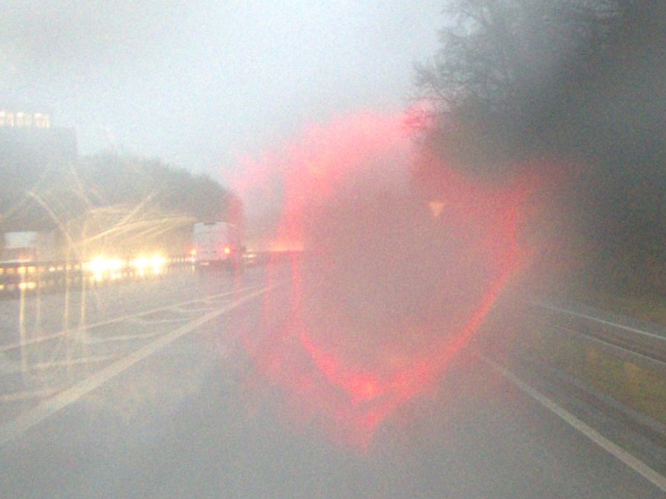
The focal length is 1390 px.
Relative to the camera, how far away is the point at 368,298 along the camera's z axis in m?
27.0

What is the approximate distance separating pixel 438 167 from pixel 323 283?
71.1 feet

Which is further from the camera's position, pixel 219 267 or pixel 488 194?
pixel 219 267

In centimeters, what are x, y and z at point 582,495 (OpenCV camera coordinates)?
(154, 145, 859)

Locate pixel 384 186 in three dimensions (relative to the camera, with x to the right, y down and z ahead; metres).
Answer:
(1.81, -2.10, 48.21)

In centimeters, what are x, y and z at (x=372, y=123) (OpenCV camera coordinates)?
(139, -414, 4817)

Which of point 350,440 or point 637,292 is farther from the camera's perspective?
point 637,292

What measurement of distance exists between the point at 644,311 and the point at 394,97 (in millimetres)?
18860

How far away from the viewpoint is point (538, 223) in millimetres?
47869

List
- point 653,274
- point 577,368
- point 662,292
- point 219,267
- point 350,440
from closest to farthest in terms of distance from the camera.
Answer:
point 350,440 → point 577,368 → point 662,292 → point 653,274 → point 219,267

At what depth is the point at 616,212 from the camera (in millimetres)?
44705

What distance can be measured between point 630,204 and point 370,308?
20755mm

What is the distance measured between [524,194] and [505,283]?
2992 millimetres

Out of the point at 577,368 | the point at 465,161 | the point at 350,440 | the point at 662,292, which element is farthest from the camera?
the point at 465,161

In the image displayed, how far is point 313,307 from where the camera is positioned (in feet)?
88.5

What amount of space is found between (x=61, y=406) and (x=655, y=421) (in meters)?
5.73

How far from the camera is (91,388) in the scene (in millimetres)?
15153

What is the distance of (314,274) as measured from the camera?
27.1 metres

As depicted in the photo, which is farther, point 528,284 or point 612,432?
point 528,284

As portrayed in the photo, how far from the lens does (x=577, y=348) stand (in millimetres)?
19799

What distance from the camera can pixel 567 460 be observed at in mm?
10340

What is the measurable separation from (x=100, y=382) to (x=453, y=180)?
3309cm

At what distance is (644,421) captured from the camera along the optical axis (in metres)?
12.2
